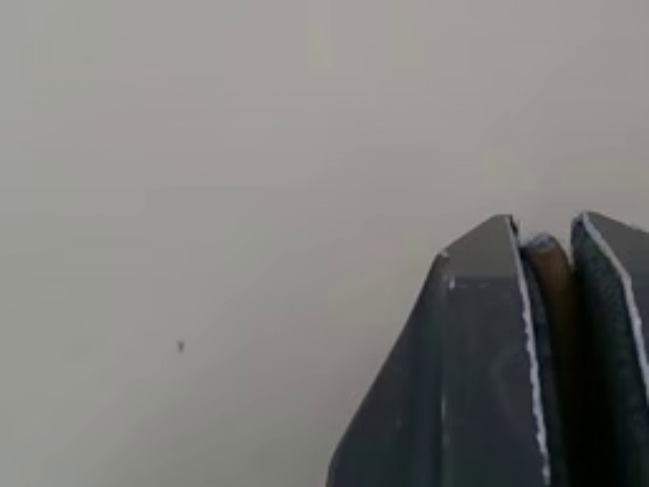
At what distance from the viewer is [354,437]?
7.1 centimetres

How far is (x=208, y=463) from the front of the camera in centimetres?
10.5

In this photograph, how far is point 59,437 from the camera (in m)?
0.108

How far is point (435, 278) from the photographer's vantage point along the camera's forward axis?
0.083 meters

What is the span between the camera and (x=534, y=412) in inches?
2.59

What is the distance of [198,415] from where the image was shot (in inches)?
4.26

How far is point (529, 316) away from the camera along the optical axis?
74 millimetres

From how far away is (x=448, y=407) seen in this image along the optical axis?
67 mm

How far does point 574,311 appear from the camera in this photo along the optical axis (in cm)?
8.6
